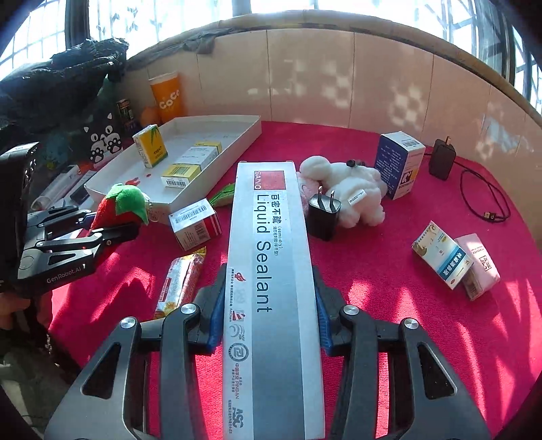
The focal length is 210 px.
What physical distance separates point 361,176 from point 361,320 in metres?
0.167

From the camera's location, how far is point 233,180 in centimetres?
30.7

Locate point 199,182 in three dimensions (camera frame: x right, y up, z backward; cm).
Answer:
(-8.9, 5.0, -25.6)

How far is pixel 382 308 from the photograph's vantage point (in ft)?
0.503

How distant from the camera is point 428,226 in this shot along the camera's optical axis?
169mm

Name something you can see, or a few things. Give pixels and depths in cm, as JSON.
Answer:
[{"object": "blue box", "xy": [399, 163], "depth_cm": 21.9}, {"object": "long white Liquid Sealant box", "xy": [271, 270], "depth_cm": 10.0}, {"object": "pink-white plush", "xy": [349, 193], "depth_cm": 20.0}, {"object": "black charger", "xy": [324, 214], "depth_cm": 19.4}]

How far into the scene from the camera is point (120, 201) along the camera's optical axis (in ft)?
0.515

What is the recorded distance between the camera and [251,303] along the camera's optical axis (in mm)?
89

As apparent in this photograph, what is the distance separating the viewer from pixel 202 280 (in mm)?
190

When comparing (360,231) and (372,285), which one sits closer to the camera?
(372,285)

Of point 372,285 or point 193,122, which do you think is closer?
point 372,285

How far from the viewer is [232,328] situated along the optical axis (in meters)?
0.080

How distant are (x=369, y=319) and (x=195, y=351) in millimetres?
70

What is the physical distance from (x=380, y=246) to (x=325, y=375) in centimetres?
14.4

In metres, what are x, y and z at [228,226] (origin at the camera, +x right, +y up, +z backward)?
(-0.046, -0.006, -0.241)

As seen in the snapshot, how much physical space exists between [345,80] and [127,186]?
472mm

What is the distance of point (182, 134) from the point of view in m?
0.471

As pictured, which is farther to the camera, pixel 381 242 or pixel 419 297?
pixel 381 242
